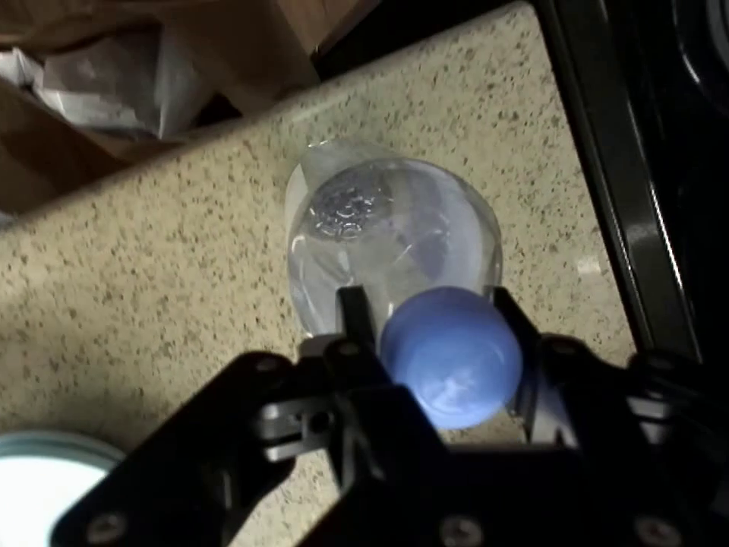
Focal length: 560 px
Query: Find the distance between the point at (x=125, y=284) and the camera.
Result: Its depth is about 34.8 cm.
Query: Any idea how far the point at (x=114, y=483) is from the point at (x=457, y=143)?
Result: ~34.5 cm
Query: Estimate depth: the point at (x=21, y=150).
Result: 104.8 cm.
